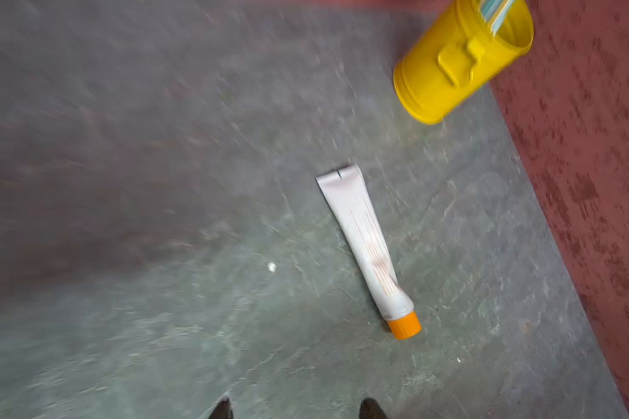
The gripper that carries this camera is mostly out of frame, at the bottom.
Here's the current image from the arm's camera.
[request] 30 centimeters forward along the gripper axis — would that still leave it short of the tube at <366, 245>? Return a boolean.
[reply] false
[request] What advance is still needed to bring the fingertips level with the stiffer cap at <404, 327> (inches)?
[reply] 6.0 inches
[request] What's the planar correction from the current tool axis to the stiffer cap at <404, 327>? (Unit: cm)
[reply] 10.2 centimeters to the right, 9.6 centimeters down
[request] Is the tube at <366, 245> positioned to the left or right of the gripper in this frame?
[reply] right
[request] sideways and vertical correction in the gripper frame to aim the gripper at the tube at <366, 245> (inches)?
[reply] 2.7 inches to the right, 1.3 inches down
